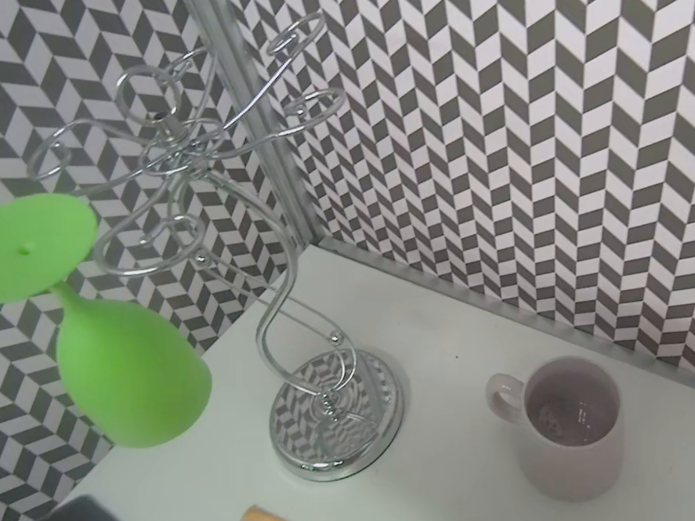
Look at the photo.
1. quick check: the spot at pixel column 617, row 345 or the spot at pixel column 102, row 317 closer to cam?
The spot at pixel column 102, row 317
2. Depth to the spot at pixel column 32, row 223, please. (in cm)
33.9 cm
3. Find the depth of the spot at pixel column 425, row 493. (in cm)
49.9 cm
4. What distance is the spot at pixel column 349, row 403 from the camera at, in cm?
58.4 cm
